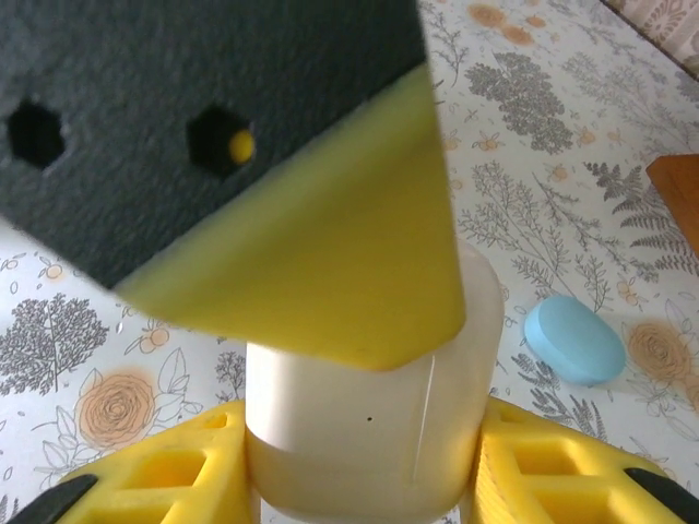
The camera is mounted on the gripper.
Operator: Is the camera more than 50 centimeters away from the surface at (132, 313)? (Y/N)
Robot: N
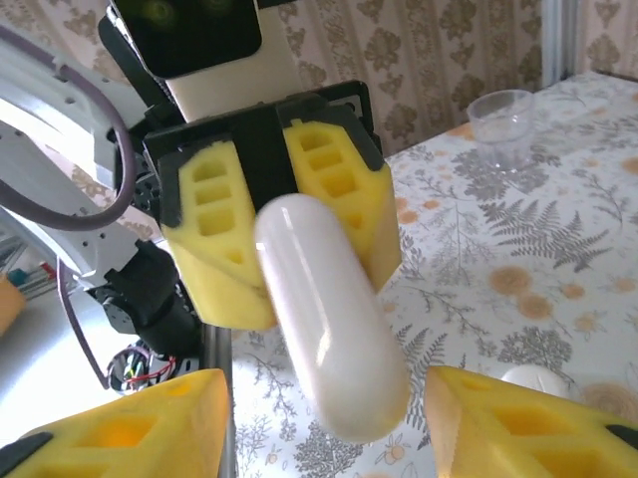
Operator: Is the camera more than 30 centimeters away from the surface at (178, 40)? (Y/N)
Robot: N
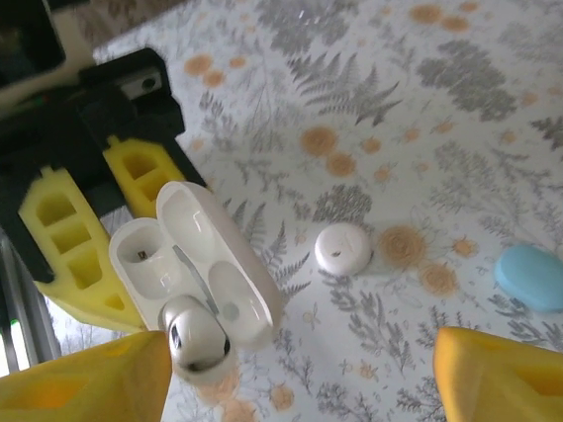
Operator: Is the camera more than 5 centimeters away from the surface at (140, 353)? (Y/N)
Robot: Y
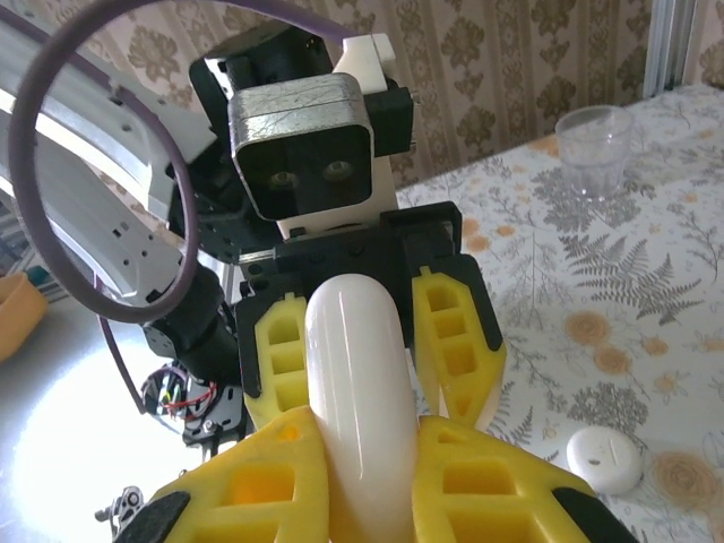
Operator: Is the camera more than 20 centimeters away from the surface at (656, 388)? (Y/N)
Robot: Y
